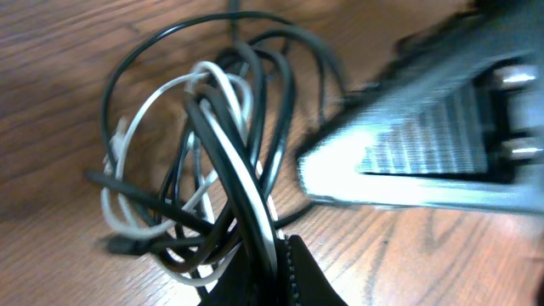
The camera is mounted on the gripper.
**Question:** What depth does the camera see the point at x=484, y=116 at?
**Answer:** Approximately 8.1 centimeters.

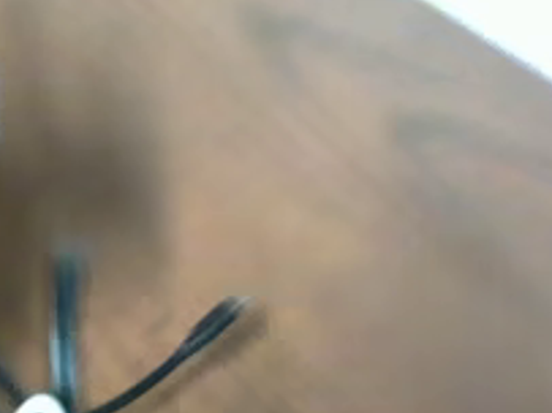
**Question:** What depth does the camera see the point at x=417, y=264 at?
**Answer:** Approximately 42.2 centimeters.

